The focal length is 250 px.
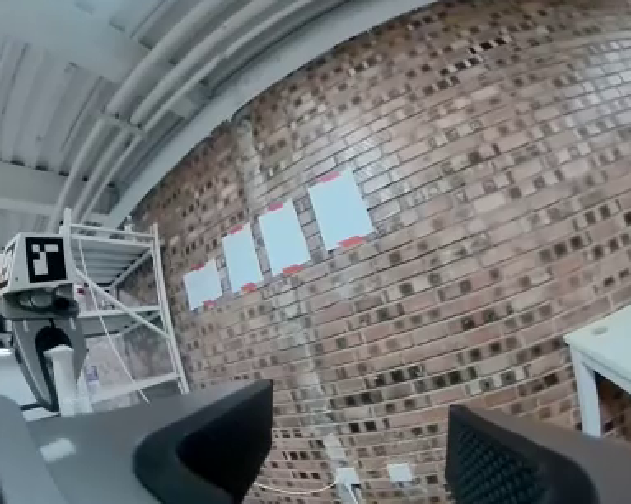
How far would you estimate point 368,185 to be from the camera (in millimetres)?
962

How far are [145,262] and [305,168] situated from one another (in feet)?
4.688

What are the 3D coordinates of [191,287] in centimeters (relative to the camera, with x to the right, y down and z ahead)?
(-73.2, 20.2, 141.7)

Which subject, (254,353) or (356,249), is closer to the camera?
(356,249)

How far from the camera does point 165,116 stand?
176.0cm

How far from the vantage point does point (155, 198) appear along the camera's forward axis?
1740 millimetres

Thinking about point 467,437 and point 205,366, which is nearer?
point 467,437

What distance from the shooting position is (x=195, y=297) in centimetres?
139.5

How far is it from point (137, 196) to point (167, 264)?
32.09 inches

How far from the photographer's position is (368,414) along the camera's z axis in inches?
34.02

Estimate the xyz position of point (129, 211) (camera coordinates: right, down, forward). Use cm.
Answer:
(-162.4, -35.8, 195.9)

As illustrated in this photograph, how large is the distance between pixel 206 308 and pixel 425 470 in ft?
4.324

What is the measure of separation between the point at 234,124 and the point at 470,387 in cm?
174.7

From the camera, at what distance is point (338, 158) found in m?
1.038

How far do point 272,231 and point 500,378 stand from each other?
1105 millimetres

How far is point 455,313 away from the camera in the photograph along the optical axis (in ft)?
2.494

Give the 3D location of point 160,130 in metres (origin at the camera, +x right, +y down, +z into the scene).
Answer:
(-1.322, -1.014, 1.878)

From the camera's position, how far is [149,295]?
5.477 feet

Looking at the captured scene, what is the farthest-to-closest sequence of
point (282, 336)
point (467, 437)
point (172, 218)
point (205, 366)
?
point (172, 218)
point (205, 366)
point (282, 336)
point (467, 437)

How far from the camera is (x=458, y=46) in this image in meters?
0.822

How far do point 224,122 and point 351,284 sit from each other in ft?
4.136

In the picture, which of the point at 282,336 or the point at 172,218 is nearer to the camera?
the point at 282,336

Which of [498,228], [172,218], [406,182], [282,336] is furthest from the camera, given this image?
[172,218]
